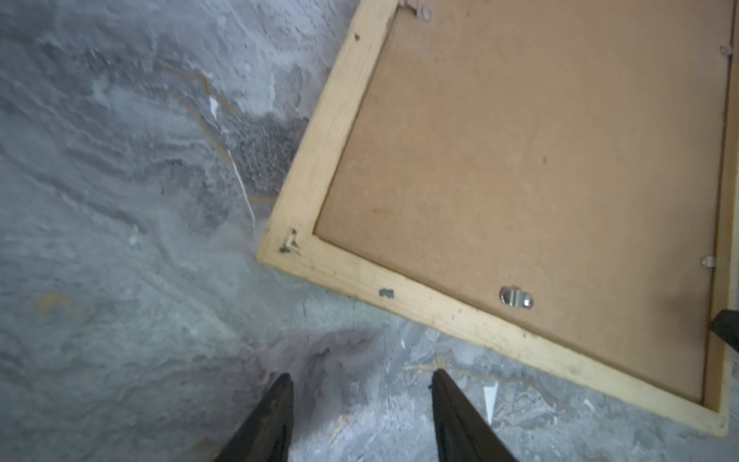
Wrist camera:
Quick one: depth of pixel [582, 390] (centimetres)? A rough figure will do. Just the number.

16

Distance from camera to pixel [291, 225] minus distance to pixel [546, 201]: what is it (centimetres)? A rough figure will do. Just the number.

-6

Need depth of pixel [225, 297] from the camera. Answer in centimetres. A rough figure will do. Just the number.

10

